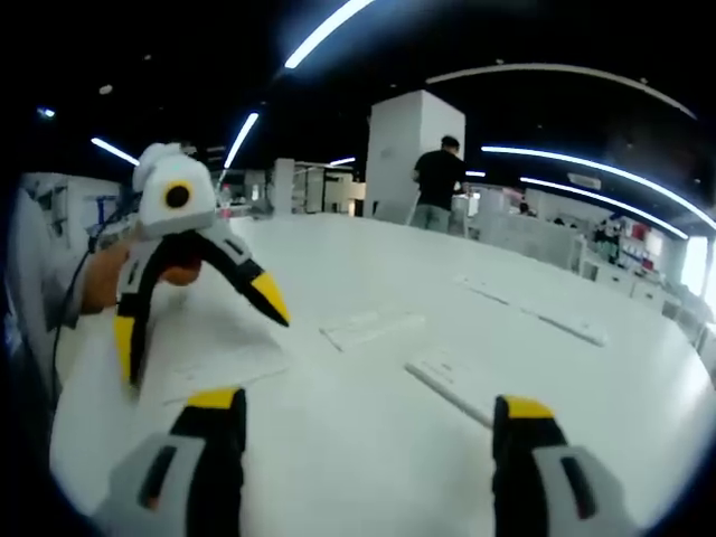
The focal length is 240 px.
The photo places pixel x=403, y=172 at a depth of 201 cm.
How much farther pixel x=385, y=166 is than pixel x=247, y=276 from the camera: 196 cm.
In this image, the depth of pixel x=379, y=140 is roughly 213 cm.
For pixel x=250, y=104 versus pixel x=236, y=169, the deeper object is pixel x=236, y=169.
Pixel x=210, y=386 sits 14 cm from the camera.
